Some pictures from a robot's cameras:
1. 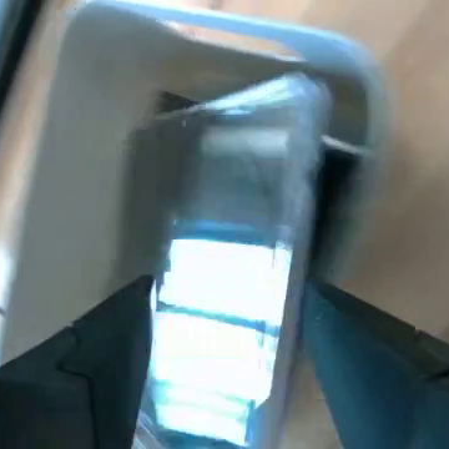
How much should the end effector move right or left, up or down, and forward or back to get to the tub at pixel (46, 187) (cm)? Left 8.5 centimetres; up 0.6 centimetres; forward 9.6 centimetres
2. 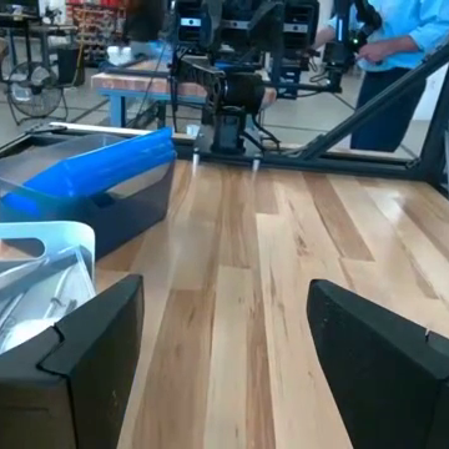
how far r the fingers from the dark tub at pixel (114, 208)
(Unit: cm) Approximately 33.9 centimetres
